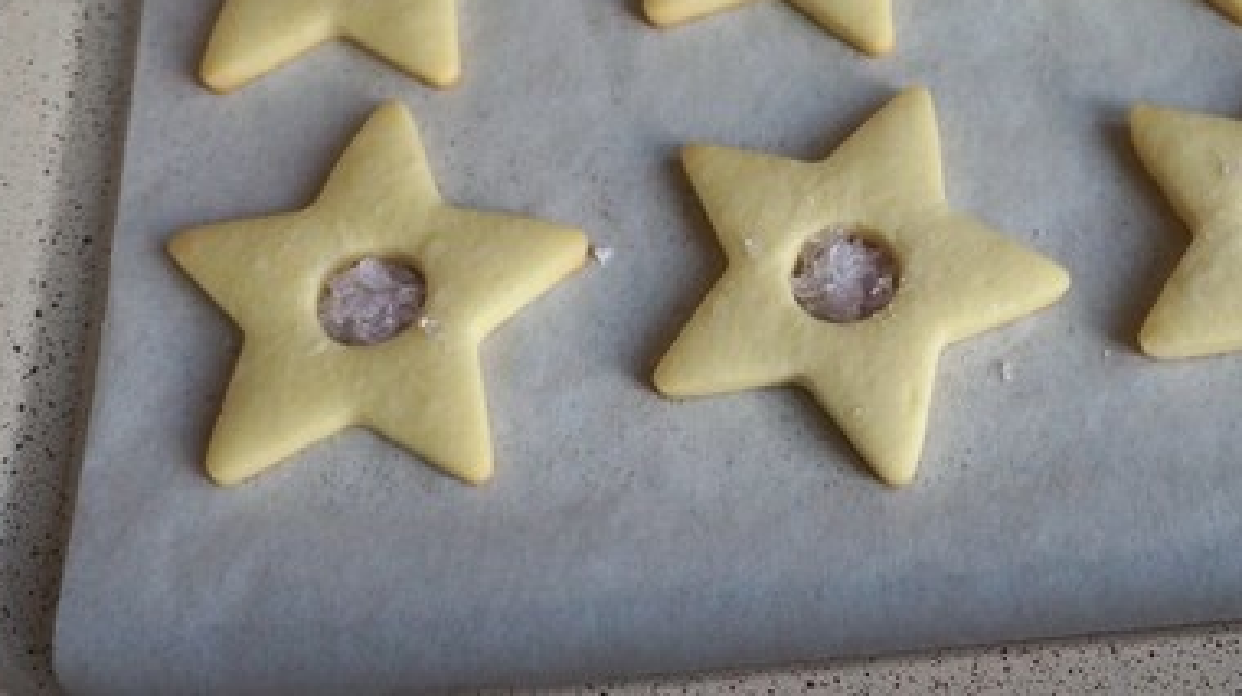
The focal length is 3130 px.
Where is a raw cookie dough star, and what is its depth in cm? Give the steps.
Position in the image: (384, 370)
Edge pixels: (204, 459), (531, 217)
Size in pixels = sqrt((531 - 204)**2 + (459 - 217)**2) = 407 px
True size ~ 7.1 cm
Distance = focal length * true size / size in pixels = 3130 * 7.1 / 407 = 54.6 cm
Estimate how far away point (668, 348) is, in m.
0.548
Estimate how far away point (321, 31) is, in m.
0.579
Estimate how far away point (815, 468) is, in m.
0.537
